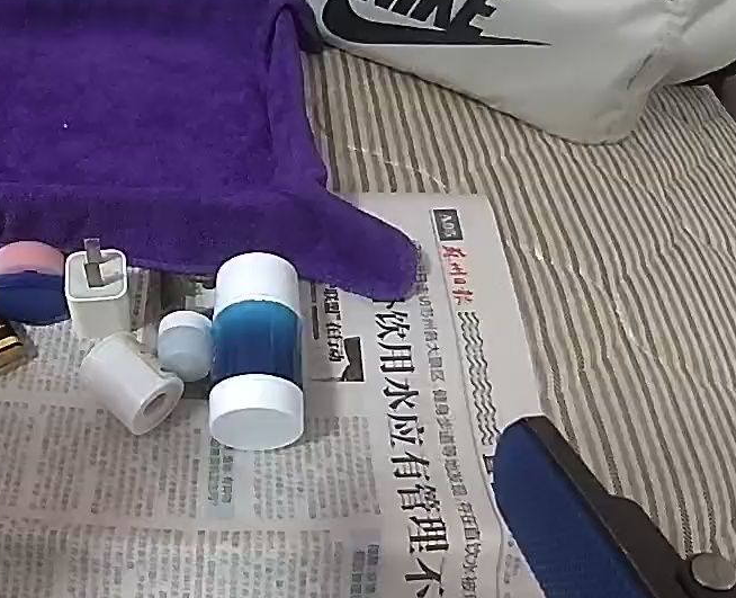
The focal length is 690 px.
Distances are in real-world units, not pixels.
- Determine the distance from the spot at (492, 503) to the spot at (27, 82).
- approximately 0.359 m
- Estimate depth: the spot at (200, 474).
- approximately 0.256 m
- What's the camera depth reading for the spot at (27, 82)?
- approximately 0.380 m
- Depth to the spot at (492, 503), please.
- approximately 0.268 m
- What's the distance from my viewpoint to the spot at (400, 250)?
- approximately 0.318 m
